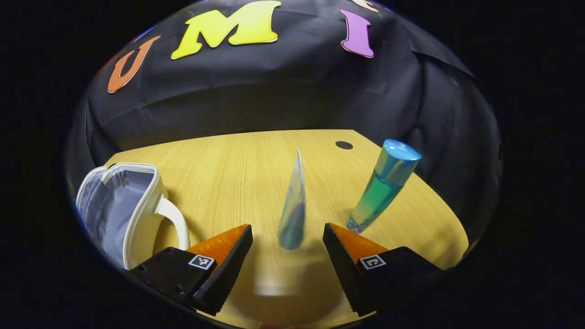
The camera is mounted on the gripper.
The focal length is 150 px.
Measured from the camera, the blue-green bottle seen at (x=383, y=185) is 12.2 cm away.
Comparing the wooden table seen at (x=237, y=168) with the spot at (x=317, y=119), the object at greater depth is the spot at (x=317, y=119).
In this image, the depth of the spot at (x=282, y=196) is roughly 23.9 cm.
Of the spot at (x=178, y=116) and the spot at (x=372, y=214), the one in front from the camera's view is the spot at (x=372, y=214).
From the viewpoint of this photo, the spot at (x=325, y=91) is 42.2 cm away.
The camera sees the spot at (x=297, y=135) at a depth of 46.2 cm.
